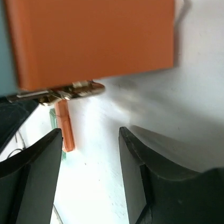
1. If I wanted my jaws lined up with the gold handle seen at (70, 90), how far would I slide sideways?
Left: 0.9 centimetres.
